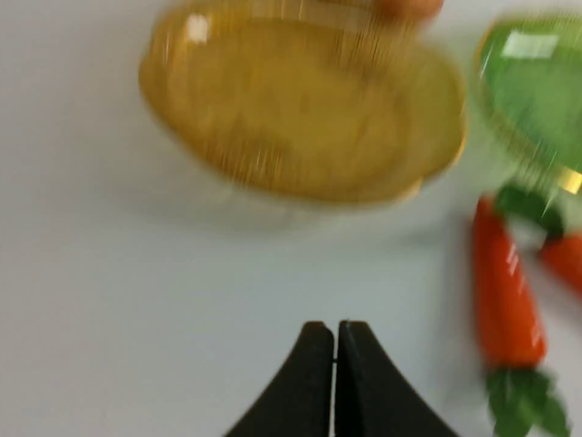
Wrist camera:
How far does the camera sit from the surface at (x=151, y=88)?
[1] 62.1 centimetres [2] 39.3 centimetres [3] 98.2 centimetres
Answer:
2
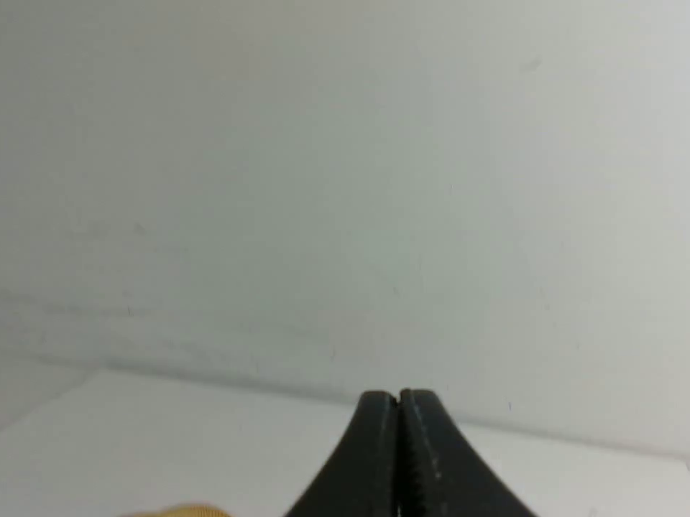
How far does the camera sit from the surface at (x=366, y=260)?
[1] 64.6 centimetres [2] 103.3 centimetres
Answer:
1
